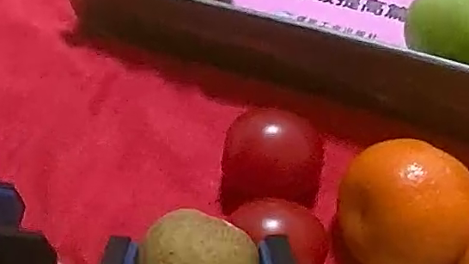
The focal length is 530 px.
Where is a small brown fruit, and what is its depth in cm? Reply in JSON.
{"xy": [195, 260], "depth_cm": 10.9}
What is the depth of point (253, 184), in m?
0.160
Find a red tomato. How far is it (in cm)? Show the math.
Location: (261, 218)
Edges: (252, 201), (324, 261)
Apparent size = sqrt((324 - 252)^2 + (261 - 201)^2) = 94 px
Physical size ≈ 2.8 cm
Depth = focal length * physical size / apparent size = 530 * 2.8 / 94 = 15.8 cm
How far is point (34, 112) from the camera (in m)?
0.205
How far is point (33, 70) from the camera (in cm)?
21.8
